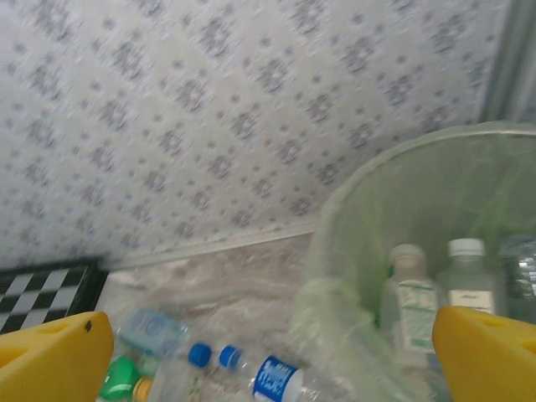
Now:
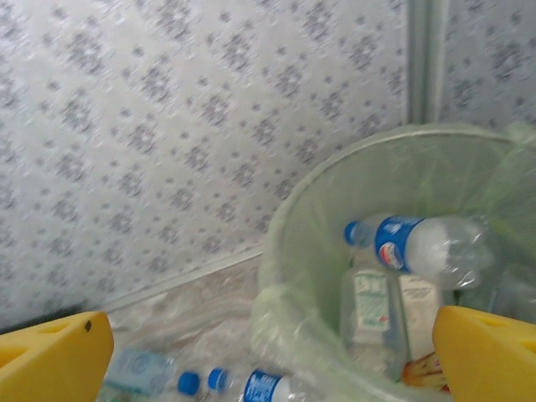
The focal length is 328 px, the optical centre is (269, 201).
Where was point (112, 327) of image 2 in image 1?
[131, 283]
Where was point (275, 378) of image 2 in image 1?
[291, 368]
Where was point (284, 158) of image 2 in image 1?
[334, 140]
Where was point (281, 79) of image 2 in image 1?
[350, 51]
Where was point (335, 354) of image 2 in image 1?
[389, 372]
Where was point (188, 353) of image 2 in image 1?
[203, 323]
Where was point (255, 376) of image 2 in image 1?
[269, 362]
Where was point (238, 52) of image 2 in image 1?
[310, 13]
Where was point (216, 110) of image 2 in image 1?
[273, 76]
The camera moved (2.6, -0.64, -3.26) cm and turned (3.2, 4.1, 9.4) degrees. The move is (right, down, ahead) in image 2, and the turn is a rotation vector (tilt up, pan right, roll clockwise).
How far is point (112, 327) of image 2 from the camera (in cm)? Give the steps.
Match in image 1: (131, 283)
Lens distortion: small
With the camera's turn undone = (131, 283) rotated by (-3.2, -4.1, -9.4) degrees = (118, 330)
Shift in x = 118 − 112 = 6 px, too small to triangulate
Estimated depth ≈ 62.6 cm
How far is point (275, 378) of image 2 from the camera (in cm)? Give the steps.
Match in image 1: (291, 368)
Lens distortion: small
With the camera's turn undone = (291, 368) rotated by (-3.2, -4.1, -9.4) degrees = (297, 387)
Shift in x = 297 − 275 = 22 px
Pixels from centre = 297 − 269 = 28 px
Depth = (focal length × move right − pixels from centre × move ahead) ÷ shift = (328 × 2.6 − 28 × (-3.26)) ÷ 22 = (852.8 − (-91.28)) ÷ 22 = 944.08 ÷ 22 = 42.9 cm
